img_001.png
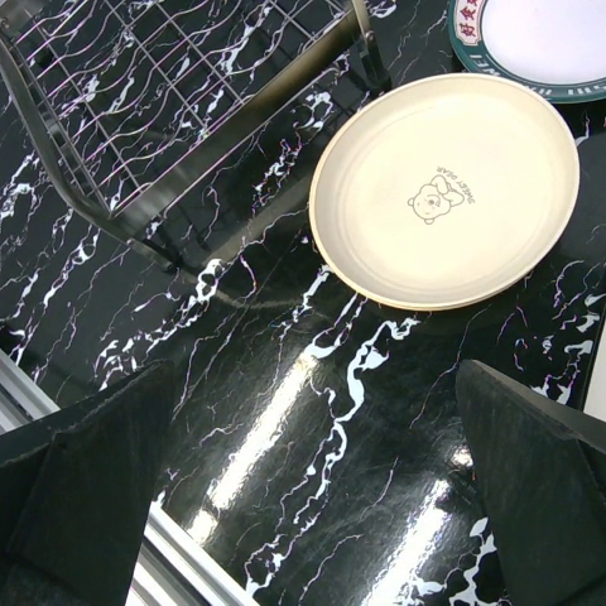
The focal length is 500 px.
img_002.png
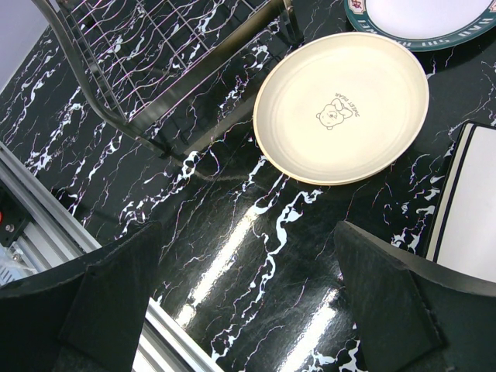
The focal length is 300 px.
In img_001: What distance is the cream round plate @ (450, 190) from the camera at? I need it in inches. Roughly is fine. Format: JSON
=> {"answer_in": 15}
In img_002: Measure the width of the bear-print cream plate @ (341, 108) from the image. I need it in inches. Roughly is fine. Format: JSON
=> {"answer_in": 8}
